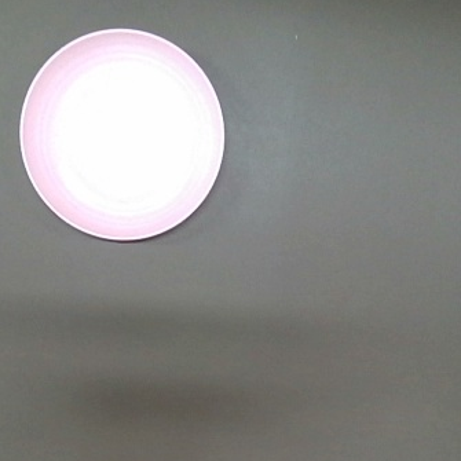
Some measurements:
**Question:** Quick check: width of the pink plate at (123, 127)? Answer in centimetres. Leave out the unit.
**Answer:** 19.7

